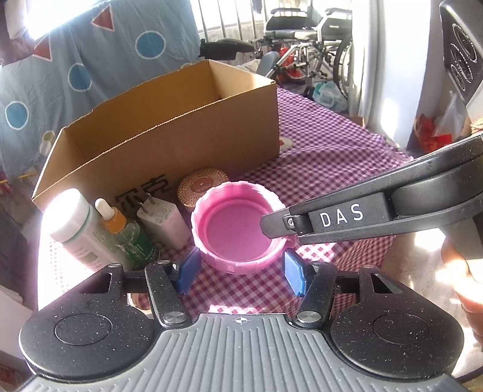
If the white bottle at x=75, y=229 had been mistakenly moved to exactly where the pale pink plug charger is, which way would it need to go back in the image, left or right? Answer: left
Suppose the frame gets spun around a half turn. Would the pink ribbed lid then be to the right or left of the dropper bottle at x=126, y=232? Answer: left
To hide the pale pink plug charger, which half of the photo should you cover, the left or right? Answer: left
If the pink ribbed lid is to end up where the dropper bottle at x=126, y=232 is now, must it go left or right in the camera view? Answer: left
